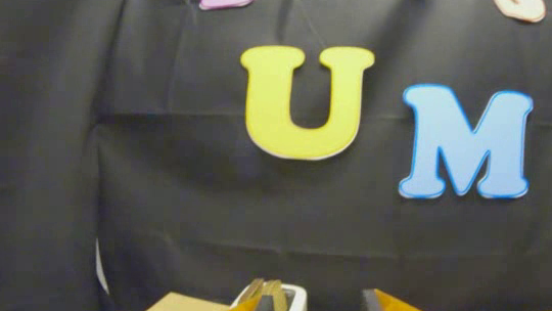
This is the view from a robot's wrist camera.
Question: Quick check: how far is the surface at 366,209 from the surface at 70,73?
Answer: 0.98 metres or so.

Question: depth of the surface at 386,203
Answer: Somewhere near 0.78 metres.

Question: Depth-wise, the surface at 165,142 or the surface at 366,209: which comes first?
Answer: The surface at 366,209, it seems.

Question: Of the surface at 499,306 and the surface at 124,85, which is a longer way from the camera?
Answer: The surface at 124,85, it's more distant.

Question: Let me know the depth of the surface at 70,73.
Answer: Around 0.84 metres.

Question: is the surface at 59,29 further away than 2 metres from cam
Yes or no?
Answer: no

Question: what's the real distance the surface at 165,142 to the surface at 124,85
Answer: Just about 0.27 metres.

